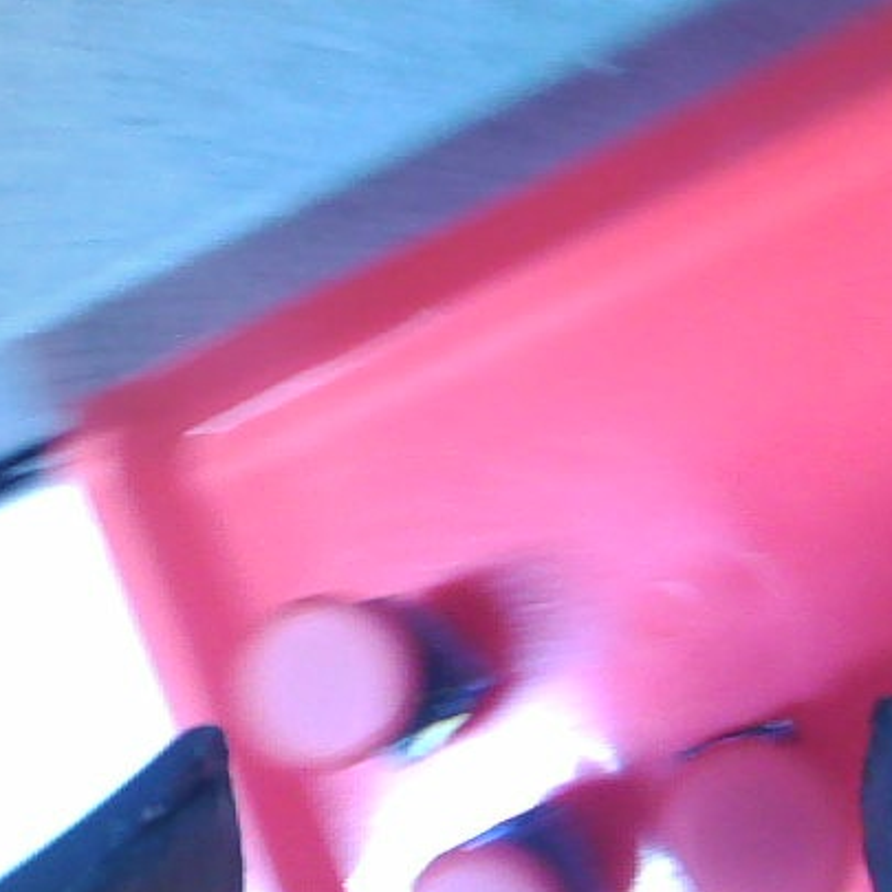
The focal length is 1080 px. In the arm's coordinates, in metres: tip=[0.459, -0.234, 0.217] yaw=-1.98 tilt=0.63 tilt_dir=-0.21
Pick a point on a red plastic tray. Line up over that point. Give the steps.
Red plastic tray: pixel (833, 399)
Spot straight below the gripper: (663, 788)
Error right in the picture ≈ 0.054 m
Error up in the picture ≈ 0.103 m
Picture right, in the arm's axes = (cos(yaw), sin(yaw)) = (cos(-1.98), sin(-1.98)) = (-0.398, -0.917)
Picture up, in the arm's axes = (-sin(yaw), cos(yaw)) = (0.917, -0.398)
Move = error right * picture right + error up * picture up = 0.054 * (-0.398, -0.917) + 0.103 * (0.917, -0.398) = (0.073, -0.091) m
New position = tip + move = (0.459, -0.234) + (0.073, -0.091) = (0.532, -0.325) m
Length of the move = sqrt(0.073^2 + (-0.091)^2) = 0.117 m
Lined up before the move (within 0.02 m)? 0.117 >= 0.02, so no
